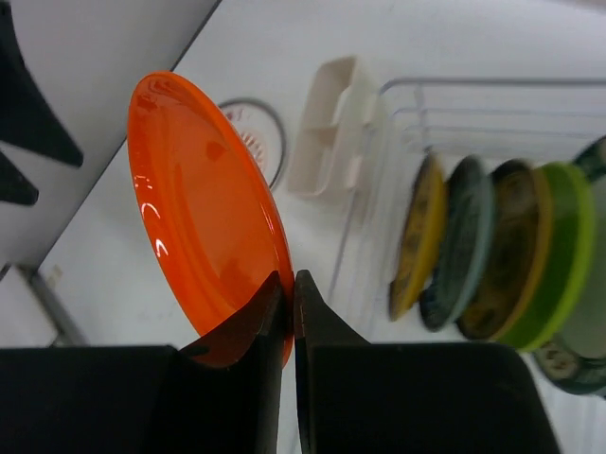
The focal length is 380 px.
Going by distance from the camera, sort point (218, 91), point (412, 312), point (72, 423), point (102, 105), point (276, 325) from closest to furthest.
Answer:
point (72, 423), point (276, 325), point (412, 312), point (218, 91), point (102, 105)

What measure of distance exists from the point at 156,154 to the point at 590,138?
39.6 centimetres

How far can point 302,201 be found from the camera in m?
0.468

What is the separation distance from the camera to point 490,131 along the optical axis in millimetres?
400

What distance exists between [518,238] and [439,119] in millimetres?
215

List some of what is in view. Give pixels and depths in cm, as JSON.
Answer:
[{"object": "lime green plate", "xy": [559, 256], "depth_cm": 23.1}, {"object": "orange-red plate", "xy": [204, 218], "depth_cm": 19.7}, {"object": "teal-patterned plate", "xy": [582, 355], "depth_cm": 23.6}, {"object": "dark green plate", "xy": [458, 246], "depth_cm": 25.9}, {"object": "amber-yellow plate", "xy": [417, 236], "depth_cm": 28.9}, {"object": "brown-and-amber plate", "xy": [510, 251], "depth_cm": 25.7}]

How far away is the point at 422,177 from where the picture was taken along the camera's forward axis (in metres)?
0.321

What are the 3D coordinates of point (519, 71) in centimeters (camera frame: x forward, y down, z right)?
(40.5, -17.4, 23.5)

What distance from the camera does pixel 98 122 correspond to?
0.662 m

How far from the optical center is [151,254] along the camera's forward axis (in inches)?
21.38

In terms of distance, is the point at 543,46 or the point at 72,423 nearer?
the point at 72,423

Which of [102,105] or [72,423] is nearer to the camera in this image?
[72,423]

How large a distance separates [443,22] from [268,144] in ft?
0.870

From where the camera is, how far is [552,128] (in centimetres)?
37.7

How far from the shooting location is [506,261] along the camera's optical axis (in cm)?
25.9

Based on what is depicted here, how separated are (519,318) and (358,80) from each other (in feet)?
0.719

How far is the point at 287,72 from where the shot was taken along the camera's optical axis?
53.1cm

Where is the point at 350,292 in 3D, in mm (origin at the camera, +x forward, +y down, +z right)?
(416, 70, 51)
